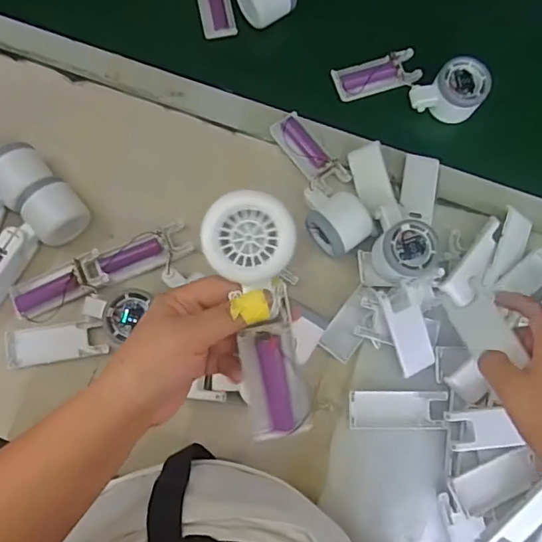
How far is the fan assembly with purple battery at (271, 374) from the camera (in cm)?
34.4
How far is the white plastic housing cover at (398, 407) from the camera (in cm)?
55.2
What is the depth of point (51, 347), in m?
0.550
